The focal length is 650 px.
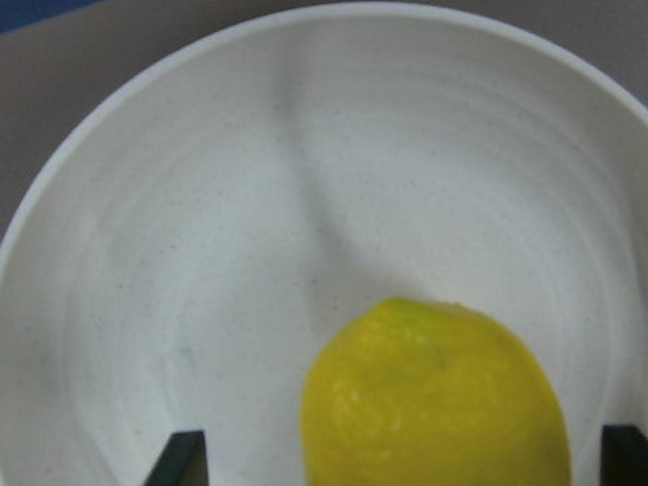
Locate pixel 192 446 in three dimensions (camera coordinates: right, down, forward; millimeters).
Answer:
(-28, 43, 141)

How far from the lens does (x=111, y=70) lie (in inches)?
6.86

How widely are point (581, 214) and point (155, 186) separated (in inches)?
4.57

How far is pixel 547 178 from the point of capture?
0.567 ft

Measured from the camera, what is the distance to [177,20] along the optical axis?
0.171 m

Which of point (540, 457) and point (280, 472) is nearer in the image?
point (540, 457)

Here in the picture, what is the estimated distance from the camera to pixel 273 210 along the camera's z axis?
17.8 centimetres

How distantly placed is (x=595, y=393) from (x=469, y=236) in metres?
0.062

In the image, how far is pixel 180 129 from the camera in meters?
0.165

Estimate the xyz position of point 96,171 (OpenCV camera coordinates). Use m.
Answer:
(-0.056, -0.018, 0.162)

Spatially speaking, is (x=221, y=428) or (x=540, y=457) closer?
(x=540, y=457)

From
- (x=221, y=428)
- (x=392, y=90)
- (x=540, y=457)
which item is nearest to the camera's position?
(x=540, y=457)

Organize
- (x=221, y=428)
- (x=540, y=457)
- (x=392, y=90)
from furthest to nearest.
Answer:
(x=221, y=428) > (x=392, y=90) > (x=540, y=457)

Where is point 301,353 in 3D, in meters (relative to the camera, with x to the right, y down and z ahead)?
(-0.007, 0.032, 0.189)

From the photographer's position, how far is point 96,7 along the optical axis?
0.170 metres

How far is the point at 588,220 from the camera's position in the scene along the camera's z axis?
17.6 cm

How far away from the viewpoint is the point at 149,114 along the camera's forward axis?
15.7cm

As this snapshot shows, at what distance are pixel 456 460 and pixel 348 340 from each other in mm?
35

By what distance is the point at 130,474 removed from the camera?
19.4 centimetres

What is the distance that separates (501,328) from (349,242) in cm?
5.0

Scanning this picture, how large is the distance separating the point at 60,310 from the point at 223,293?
4.3 centimetres

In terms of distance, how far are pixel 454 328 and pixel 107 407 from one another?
10.6 cm
